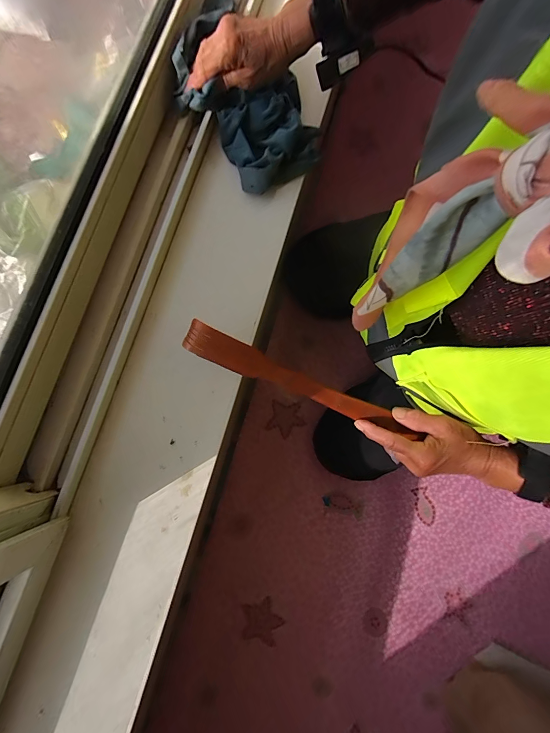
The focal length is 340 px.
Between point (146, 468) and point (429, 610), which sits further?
point (429, 610)

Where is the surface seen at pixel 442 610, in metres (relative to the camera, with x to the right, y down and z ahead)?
(0.328, 0.478, 0.658)

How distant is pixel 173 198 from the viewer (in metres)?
0.450

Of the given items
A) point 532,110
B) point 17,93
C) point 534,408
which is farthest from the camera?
point 17,93

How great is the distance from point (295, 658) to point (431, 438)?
53.6cm

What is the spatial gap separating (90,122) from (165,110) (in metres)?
0.417

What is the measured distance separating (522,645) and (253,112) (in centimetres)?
104.9

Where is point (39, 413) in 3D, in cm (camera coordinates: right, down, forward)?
(-27.6, 5.5, 39.3)

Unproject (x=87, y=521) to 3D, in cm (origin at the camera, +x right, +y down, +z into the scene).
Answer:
(-21.4, 17.7, 38.4)

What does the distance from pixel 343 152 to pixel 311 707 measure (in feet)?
3.776

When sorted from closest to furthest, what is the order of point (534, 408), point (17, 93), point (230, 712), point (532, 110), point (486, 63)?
point (532, 110) → point (486, 63) → point (534, 408) → point (230, 712) → point (17, 93)

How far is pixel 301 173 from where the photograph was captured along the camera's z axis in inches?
18.67

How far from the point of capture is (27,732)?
1.146ft

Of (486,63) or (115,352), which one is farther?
(115,352)

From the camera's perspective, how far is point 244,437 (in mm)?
678

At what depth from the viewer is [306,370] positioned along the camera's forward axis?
718mm

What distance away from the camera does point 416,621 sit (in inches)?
25.63

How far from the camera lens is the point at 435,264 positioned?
25.8 centimetres

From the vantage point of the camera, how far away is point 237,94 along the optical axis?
44.4 cm

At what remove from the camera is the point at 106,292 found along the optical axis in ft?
1.381

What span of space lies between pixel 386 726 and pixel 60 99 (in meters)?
2.655

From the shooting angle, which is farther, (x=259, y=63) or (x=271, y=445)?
(x=271, y=445)

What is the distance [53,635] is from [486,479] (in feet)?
1.691
